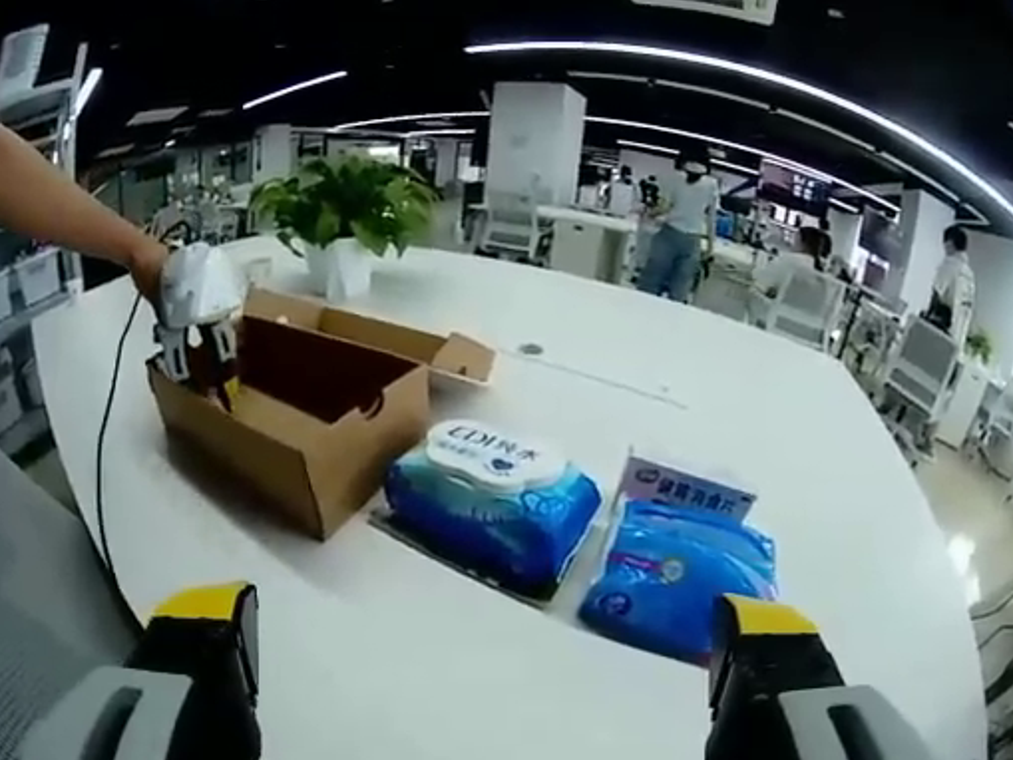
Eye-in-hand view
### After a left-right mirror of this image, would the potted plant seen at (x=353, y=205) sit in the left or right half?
right

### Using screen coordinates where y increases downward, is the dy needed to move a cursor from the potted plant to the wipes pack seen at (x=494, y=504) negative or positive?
positive

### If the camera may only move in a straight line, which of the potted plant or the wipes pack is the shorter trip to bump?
the wipes pack

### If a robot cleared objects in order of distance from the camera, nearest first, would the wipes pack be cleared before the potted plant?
yes

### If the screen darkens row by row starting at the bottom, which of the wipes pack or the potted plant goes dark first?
the wipes pack

